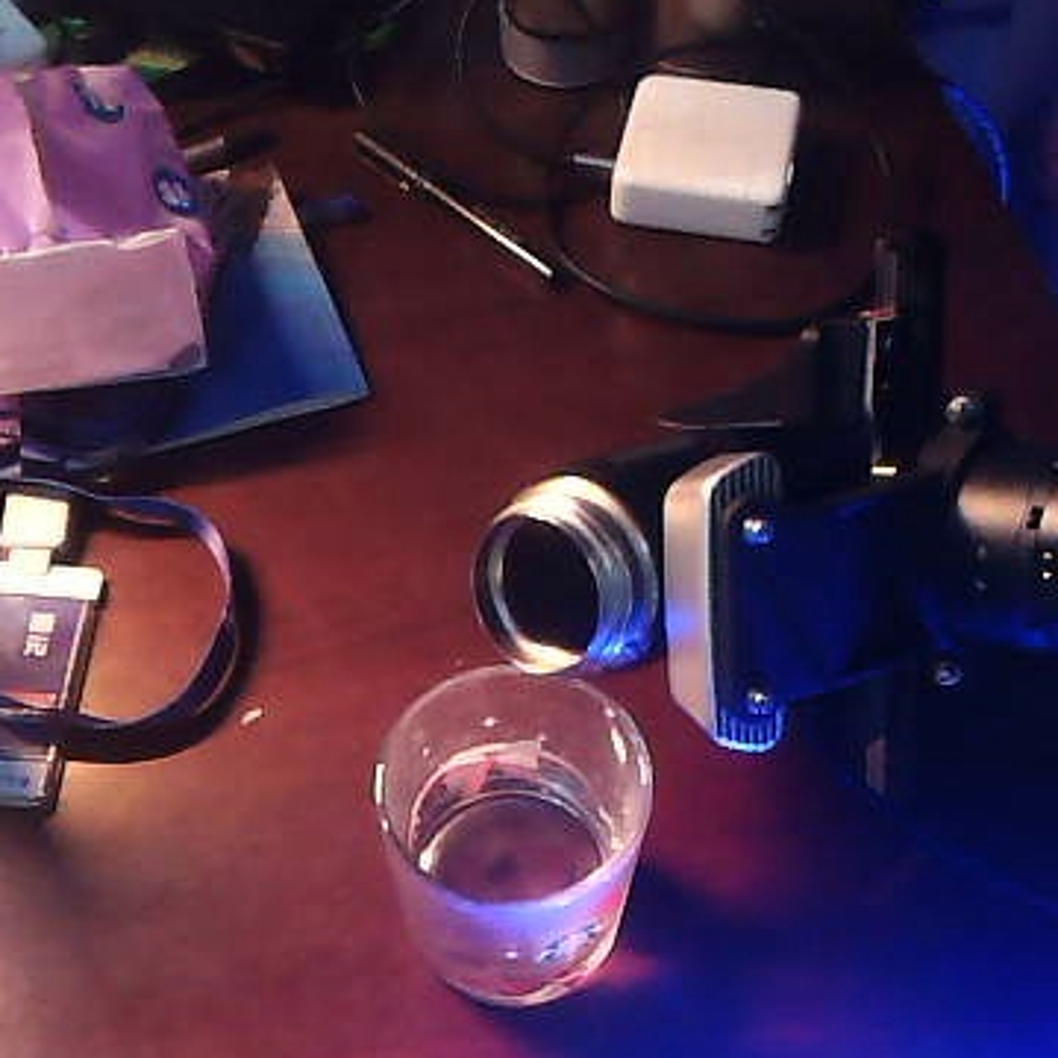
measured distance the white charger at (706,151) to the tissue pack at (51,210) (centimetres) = 29.3
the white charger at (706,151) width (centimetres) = 8.0
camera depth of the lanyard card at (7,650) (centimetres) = 50.9
